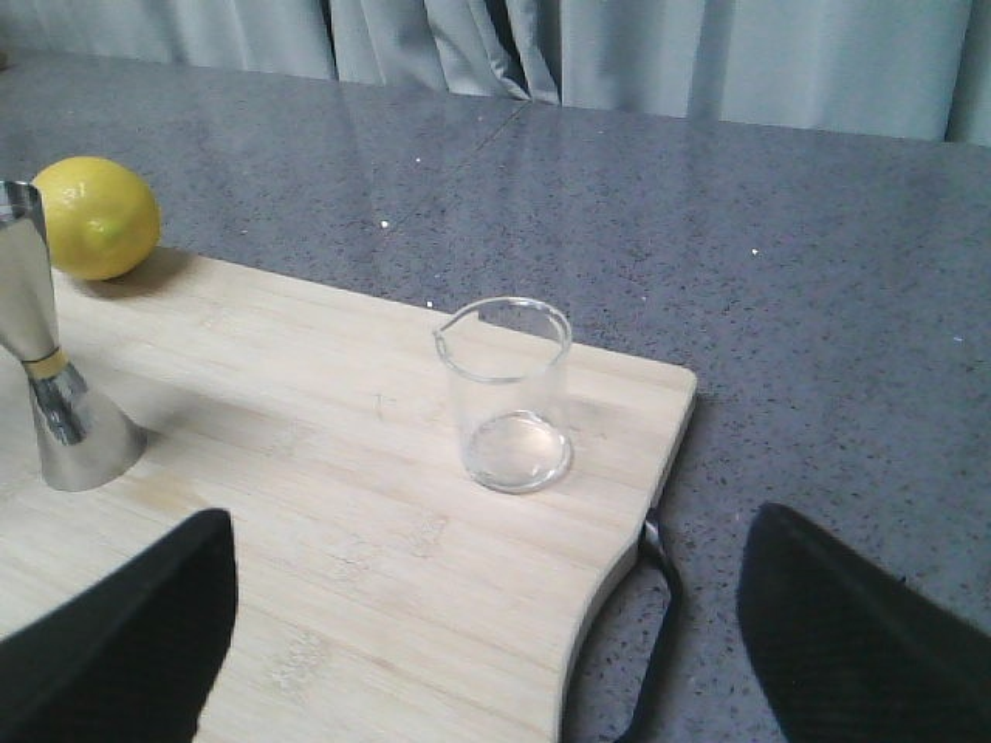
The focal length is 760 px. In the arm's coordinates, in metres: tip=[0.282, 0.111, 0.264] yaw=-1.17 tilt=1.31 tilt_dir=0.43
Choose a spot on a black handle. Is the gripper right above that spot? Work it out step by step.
Black handle: at (652, 540)
Going straight down, the gripper lands: below the picture
Gap right in the picture ≈ 0.042 m
Gap up in the picture ≈ 0.108 m
Picture right, in the arm's axes = (cos(yaw), sin(yaw)) = (cos(-1.17), sin(-1.17)) = (0.390, -0.921)
Picture up, in the arm's axes = (-sin(yaw), cos(yaw)) = (0.921, 0.390)
Move = gap right × picture right + gap up × picture up = 0.042 × (0.390, -0.921) + 0.108 × (0.921, 0.390) = (0.116, 0.003) m
New position = tip + move = (0.282, 0.111) + (0.116, 0.003) = (0.398, 0.114) m
Length of the move = √(0.116² + 0.003²) = 0.116 m
Lined up (within 0.02 m)? 0.116 ≥ 0.02, so no
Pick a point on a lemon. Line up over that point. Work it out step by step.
Lemon: at (101, 208)
Going straight down, the gripper lands: below the picture
Gap right in the picture ≈ -0.206 m
Gap up in the picture ≈ 0.286 m
Picture right, in the arm's axes = (cos(yaw), sin(yaw)) = (cos(-1.17), sin(-1.17)) = (0.390, -0.921)
Picture up, in the arm's axes = (-sin(yaw), cos(yaw)) = (0.921, 0.390)
Move = gap right × picture right + gap up × picture up = -0.206 × (0.390, -0.921) + 0.286 × (0.921, 0.390) = (0.183, 0.301) m
New position = tip + move = (0.282, 0.111) + (0.183, 0.301) = (0.465, 0.412) m
Length of the move = √(0.183² + 0.301²) = 0.352 m
Lined up to begin with (within 0.02 m)? 0.352 ≥ 0.02, so no
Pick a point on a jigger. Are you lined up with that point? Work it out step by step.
Jigger: at (90, 441)
Going straight down, the gripper lands: below the picture
Gap right in the picture ≈ -0.173 m
Gap up in the picture ≈ 0.154 m
Picture right, in the arm's axes = (cos(yaw), sin(yaw)) = (cos(-1.17), sin(-1.17)) = (0.390, -0.921)
Picture up, in the arm's axes = (-sin(yaw), cos(yaw)) = (0.921, 0.390)
Move = gap right × picture right + gap up × picture up = -0.173 × (0.390, -0.921) + 0.154 × (0.921, 0.390) = (0.074, 0.219) m
New position = tip + move = (0.282, 0.111) + (0.074, 0.219) = (0.356, 0.330) m
Length of the move = √(0.074² + 0.219²) = 0.231 m
Lined up (within 0.02 m)? 0.231 ≥ 0.02, so no
